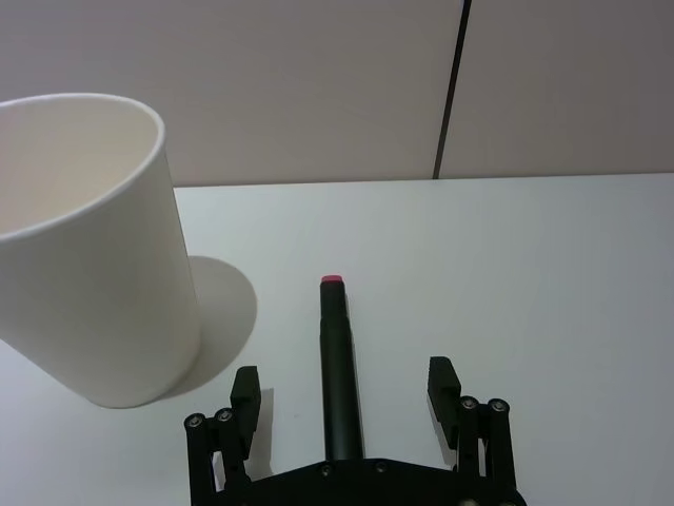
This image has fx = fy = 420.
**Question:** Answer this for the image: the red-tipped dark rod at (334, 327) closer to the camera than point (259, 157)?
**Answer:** yep

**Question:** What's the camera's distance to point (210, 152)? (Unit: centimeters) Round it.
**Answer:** I'd say 29 cm.

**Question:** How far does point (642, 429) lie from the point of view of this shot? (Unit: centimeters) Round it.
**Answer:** It's 18 cm away.

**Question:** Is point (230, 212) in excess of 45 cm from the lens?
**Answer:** nope

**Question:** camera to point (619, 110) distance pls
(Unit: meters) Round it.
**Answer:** Somewhere near 0.27 m.

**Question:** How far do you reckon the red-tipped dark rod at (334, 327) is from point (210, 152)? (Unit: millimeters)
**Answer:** ~163 mm

